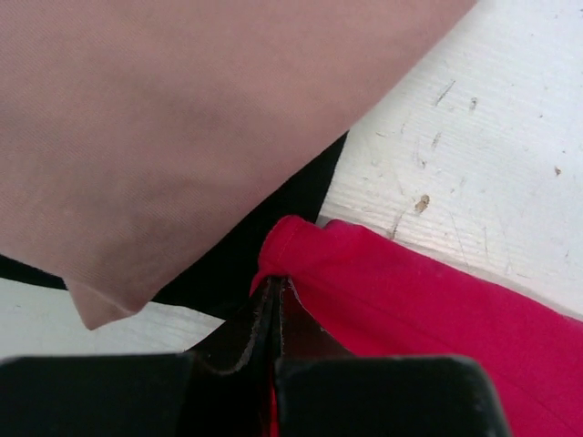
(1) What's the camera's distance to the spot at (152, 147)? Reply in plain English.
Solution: I'd estimate 9.8 cm.
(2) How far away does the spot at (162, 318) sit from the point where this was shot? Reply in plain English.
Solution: It's roughly 17.0 cm from the lens.
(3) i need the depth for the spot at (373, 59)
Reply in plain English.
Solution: Close to 11.9 cm.
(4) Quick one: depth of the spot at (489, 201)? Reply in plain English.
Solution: Around 17.5 cm.
